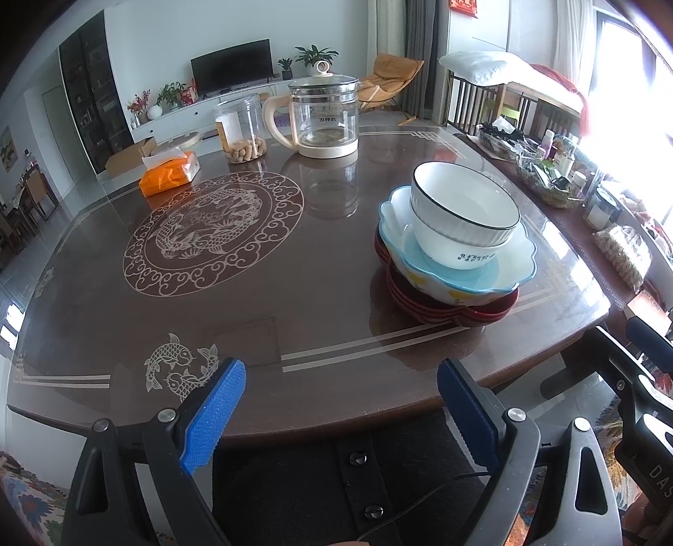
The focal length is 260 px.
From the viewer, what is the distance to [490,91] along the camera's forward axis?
4.324 feet

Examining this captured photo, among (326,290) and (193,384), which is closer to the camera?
(193,384)

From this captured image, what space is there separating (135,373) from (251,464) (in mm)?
185

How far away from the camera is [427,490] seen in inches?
6.67

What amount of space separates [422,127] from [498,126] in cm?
32.9

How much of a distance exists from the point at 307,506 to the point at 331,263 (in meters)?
0.285

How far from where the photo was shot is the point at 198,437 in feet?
0.206

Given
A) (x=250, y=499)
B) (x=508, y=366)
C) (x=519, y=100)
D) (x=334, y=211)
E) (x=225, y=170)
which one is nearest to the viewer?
(x=250, y=499)

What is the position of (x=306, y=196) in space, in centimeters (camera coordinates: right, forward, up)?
(-5.3, 44.5, 13.5)

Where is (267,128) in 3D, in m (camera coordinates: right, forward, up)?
(-0.153, 0.503, 0.322)

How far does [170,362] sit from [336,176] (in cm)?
42.3

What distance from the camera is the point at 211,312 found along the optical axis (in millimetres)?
296

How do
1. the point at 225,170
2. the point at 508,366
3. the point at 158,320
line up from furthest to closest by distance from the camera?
the point at 225,170
the point at 158,320
the point at 508,366

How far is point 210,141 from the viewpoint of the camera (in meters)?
2.209

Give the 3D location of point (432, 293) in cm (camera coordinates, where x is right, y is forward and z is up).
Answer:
(8.7, 22.5, -1.8)

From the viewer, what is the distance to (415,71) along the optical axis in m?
1.587

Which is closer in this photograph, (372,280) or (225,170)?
(372,280)

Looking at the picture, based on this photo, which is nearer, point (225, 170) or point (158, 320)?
point (158, 320)

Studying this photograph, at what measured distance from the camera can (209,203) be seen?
1.500 ft

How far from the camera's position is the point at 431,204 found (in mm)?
202

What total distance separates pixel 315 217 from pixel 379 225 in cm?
17.9

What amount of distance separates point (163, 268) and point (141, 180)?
0.330m

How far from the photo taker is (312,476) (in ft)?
0.640
